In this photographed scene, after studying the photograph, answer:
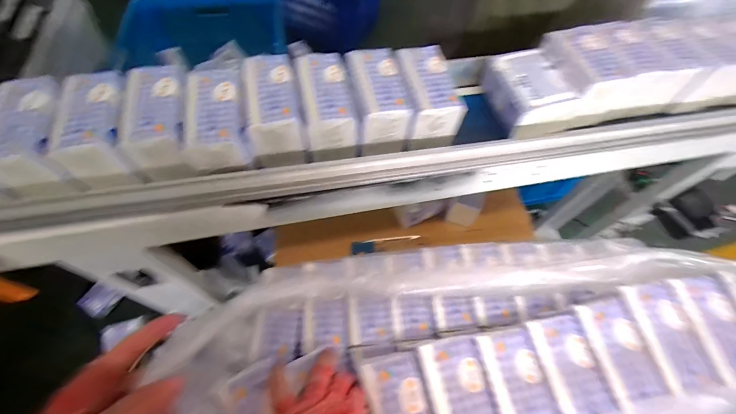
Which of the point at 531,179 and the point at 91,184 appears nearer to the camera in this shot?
the point at 91,184

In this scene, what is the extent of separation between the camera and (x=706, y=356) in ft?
1.17

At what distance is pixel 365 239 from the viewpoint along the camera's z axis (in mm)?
767

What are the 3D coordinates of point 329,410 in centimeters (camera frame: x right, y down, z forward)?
(-3.4, 17.8, 28.2)

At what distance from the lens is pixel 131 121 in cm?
35.6

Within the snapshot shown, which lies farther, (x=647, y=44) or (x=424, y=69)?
(x=647, y=44)

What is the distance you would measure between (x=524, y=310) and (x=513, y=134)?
0.25 m

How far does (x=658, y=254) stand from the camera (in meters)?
0.42

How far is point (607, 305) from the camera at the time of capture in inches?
15.10

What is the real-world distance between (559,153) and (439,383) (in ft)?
1.19

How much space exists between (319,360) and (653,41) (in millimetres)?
638

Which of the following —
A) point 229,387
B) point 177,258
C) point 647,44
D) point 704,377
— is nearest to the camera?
point 229,387

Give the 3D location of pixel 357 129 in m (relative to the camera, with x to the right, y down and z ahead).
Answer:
(-0.013, -0.096, 0.399)

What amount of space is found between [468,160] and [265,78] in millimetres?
287

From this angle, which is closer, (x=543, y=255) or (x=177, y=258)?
(x=543, y=255)

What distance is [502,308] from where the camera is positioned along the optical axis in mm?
462

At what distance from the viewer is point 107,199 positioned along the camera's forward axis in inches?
14.20

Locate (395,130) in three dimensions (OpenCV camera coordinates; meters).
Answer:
(0.036, -0.099, 0.413)

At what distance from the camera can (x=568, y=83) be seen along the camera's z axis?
1.494ft

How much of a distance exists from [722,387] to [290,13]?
178.7cm

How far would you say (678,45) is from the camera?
1.558ft

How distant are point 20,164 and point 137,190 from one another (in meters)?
0.13

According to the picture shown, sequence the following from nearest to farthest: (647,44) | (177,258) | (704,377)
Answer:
(704,377) → (647,44) → (177,258)
